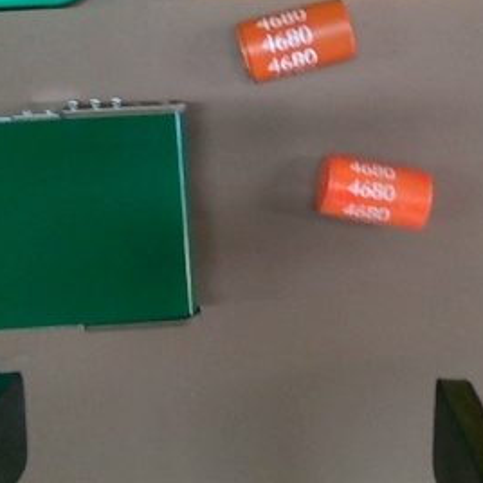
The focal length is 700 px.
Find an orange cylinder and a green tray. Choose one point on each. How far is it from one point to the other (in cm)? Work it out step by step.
Orange cylinder: at (303, 38), depth ≈ 49.7 cm
Green tray: at (31, 220), depth ≈ 47.9 cm
Offset in the image plane ≈ 22.7 cm
Depth offset = 49.7 - 47.9 = 1.8 cm
Distance = √(offset in the image plane² + depth offset²) = √(22.7² + 1.8²) = 22.8 cm
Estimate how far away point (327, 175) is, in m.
0.528
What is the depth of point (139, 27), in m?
0.525
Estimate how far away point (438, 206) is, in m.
0.574
